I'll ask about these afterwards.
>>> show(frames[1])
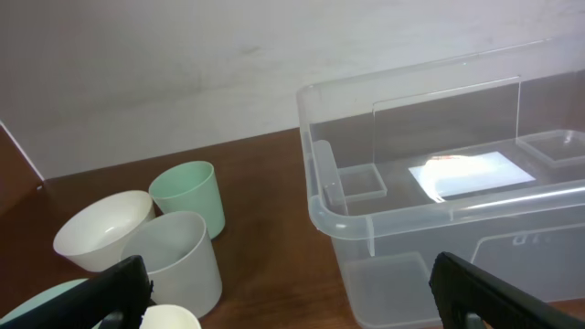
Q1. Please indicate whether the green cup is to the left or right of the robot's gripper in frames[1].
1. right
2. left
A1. 2

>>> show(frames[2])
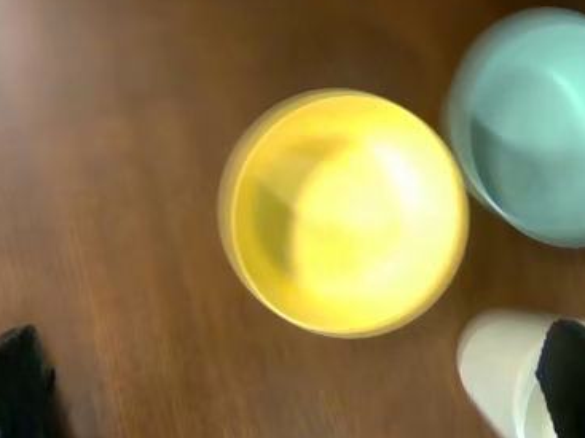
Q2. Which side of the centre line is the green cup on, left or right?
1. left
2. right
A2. 2

